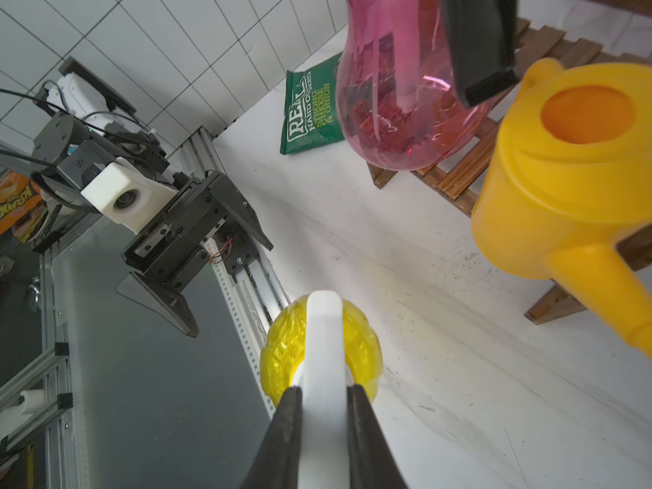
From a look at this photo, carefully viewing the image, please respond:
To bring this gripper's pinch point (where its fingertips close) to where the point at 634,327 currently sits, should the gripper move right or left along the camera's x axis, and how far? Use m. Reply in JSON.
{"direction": "right", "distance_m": 0.163}

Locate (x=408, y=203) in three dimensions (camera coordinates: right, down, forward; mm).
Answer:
(139, -65, 465)

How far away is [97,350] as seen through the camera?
1.938ft

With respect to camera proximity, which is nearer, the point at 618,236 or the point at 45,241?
the point at 618,236

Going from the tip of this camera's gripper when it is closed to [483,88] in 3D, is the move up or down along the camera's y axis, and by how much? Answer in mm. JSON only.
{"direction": "up", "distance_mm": 129}

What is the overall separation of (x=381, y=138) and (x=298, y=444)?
24.0 cm

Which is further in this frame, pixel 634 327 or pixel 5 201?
pixel 5 201

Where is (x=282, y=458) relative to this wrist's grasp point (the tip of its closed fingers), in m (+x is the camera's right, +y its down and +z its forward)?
(-0.010, -0.007, -0.035)

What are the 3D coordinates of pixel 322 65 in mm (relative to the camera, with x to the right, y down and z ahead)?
(-7, -342, 559)

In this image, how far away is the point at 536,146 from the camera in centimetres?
15.6

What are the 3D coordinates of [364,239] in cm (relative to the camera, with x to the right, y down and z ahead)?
(6.5, -0.8, 47.0)

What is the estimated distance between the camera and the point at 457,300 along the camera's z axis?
0.392 meters

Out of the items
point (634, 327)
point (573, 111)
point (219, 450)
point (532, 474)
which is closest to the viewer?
point (634, 327)

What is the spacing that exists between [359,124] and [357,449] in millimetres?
240

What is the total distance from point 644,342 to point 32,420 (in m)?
0.932

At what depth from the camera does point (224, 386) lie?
18.51 inches

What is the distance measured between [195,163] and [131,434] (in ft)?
1.773

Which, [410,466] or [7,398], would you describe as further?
[7,398]

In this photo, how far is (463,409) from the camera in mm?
350

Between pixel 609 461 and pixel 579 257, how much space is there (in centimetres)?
28.8

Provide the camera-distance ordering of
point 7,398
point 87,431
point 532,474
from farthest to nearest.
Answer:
point 7,398
point 87,431
point 532,474

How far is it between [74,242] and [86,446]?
1.592 feet

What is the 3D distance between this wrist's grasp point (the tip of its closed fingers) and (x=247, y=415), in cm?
42.2

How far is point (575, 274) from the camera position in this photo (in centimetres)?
17.2

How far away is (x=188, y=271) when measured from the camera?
28.3cm

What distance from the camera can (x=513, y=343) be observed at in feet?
1.163

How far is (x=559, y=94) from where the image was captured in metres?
0.165
